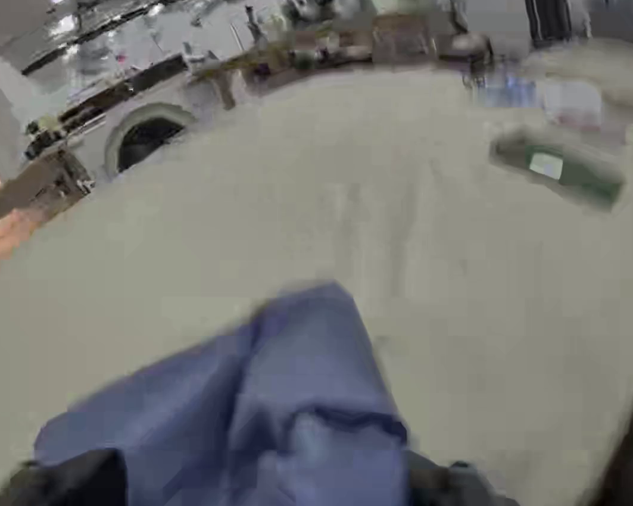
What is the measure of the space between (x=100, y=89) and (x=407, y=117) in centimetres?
118.1

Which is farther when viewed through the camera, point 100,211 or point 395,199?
point 100,211

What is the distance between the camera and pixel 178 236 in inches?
15.60

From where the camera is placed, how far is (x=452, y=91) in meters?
0.639

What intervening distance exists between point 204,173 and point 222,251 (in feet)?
0.909

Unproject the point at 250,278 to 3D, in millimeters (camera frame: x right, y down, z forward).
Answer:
(-58, 23, 297)

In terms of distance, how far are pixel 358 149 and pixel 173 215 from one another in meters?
0.281

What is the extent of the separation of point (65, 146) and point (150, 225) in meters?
1.074

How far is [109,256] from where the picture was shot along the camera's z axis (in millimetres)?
410

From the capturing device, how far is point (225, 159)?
0.593 m

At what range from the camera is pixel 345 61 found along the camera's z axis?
391.7 cm

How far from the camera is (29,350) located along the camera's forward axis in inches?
10.96

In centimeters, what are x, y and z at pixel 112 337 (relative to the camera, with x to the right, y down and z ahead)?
(-19.0, 7.7, 27.0)

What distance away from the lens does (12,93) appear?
13.029ft

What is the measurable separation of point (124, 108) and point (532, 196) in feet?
4.495

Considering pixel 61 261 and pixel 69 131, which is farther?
pixel 69 131

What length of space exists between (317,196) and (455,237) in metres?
0.167

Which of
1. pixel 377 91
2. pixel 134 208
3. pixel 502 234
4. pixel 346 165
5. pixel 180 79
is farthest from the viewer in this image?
pixel 180 79

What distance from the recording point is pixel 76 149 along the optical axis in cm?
107.2

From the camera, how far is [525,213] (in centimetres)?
29.4

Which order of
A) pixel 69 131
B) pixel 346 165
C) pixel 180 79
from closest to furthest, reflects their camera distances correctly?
pixel 346 165, pixel 69 131, pixel 180 79

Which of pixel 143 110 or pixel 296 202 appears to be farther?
pixel 143 110

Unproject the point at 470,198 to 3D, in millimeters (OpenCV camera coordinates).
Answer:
(157, -57, 326)
